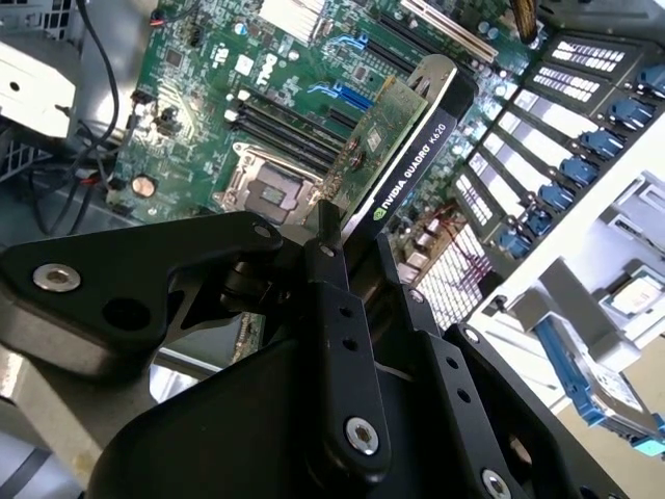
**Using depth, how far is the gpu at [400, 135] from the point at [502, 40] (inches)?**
10.4

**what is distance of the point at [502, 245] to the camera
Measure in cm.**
28.9

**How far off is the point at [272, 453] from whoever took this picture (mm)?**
62

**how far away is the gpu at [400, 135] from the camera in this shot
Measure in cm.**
12.6

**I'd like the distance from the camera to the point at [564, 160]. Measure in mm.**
262

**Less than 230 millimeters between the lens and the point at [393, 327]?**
yes

